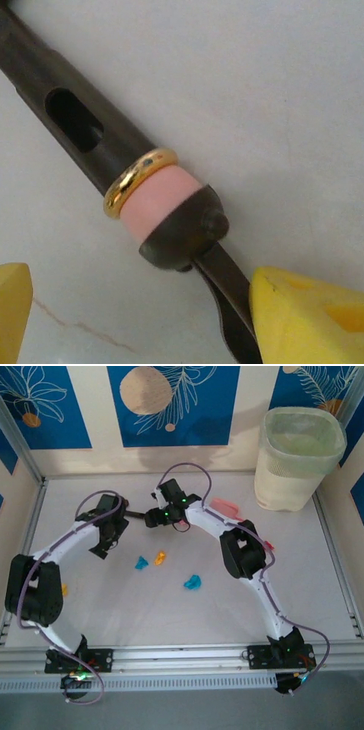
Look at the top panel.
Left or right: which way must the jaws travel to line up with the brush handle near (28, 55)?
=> left
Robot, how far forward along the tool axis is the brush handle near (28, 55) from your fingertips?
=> 2.3 inches
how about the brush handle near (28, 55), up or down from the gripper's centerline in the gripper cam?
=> up
